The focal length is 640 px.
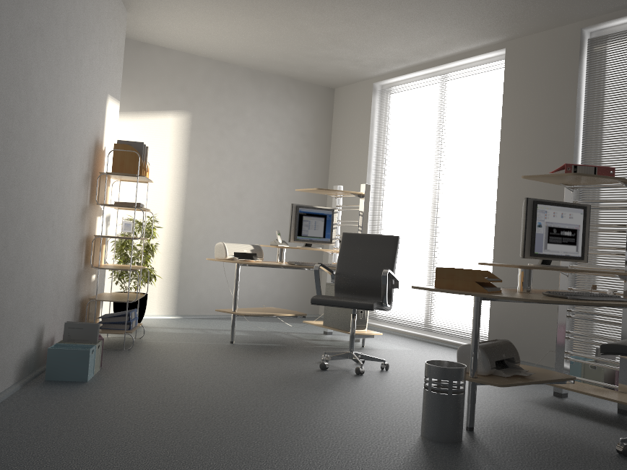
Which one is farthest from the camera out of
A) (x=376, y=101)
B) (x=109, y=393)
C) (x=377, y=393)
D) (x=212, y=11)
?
(x=376, y=101)

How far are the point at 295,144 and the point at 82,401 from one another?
5115mm

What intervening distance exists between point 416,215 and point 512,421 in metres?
3.61

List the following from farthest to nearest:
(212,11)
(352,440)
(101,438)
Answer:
(212,11), (352,440), (101,438)

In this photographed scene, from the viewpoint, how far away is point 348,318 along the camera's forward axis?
6.02 metres

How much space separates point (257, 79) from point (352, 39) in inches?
69.6

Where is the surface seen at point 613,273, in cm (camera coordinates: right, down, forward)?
(183, 23, 388)

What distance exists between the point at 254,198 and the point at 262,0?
9.14ft

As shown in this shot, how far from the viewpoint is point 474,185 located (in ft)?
21.4

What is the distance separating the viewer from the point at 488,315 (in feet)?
20.0

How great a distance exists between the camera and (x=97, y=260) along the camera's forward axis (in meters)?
5.29

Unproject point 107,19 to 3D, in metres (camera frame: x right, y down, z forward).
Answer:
(-1.68, -1.77, 5.25)

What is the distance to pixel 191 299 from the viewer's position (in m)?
7.34

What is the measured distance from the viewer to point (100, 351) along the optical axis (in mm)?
4260

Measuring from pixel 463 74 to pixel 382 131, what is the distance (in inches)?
55.3

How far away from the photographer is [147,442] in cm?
287

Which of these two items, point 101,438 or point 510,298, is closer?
point 101,438

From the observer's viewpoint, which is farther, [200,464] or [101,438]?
[101,438]

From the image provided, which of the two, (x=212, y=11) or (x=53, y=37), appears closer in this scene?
(x=53, y=37)

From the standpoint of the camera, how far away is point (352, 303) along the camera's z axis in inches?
183

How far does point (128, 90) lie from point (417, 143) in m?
3.23

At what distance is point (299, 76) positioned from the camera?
7.87 metres

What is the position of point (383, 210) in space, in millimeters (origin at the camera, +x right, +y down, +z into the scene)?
(826, -288, 7484)
